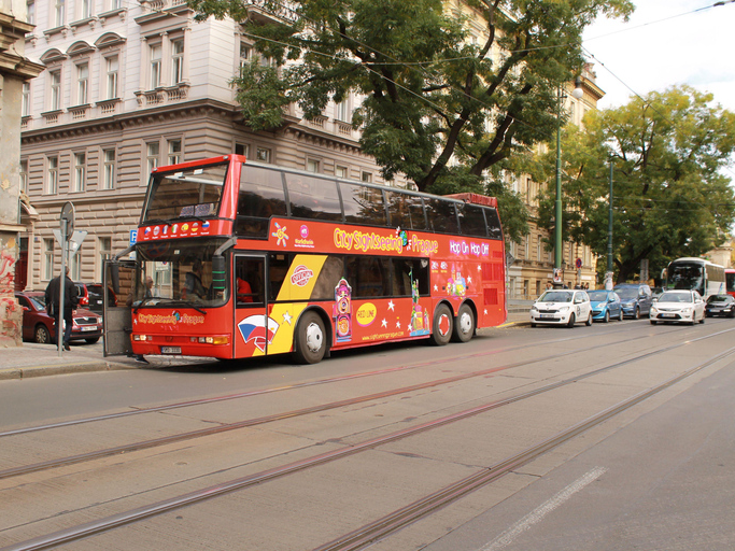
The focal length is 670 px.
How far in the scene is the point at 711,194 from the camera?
145 feet

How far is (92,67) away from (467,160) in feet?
59.8

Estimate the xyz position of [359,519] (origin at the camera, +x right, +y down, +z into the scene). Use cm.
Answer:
(-5, 159, 439)

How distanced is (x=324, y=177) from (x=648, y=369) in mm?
7324

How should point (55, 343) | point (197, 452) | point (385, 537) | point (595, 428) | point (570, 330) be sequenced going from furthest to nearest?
point (570, 330)
point (55, 343)
point (595, 428)
point (197, 452)
point (385, 537)

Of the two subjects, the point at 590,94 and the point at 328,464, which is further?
the point at 590,94

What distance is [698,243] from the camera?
46.6 meters

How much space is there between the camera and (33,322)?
18127mm

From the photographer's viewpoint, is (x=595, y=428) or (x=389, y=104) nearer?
(x=595, y=428)

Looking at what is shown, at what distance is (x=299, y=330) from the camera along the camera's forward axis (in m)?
13.2

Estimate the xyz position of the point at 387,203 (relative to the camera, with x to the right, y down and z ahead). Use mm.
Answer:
(479, -1684, 15813)

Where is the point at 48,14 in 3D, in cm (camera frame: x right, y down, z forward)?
(-1593, -1305, 3338)

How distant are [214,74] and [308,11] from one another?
581 centimetres

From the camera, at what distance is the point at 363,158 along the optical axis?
117 ft

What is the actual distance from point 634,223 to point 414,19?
1141 inches

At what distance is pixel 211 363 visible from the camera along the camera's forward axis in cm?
1396

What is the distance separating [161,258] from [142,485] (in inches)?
301

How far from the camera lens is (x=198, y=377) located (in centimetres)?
1153

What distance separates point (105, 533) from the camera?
4.06m

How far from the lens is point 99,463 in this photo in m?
5.64

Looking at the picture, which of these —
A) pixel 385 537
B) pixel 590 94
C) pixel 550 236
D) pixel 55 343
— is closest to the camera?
pixel 385 537

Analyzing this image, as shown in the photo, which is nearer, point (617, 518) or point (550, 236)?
point (617, 518)

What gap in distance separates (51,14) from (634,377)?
33345 millimetres
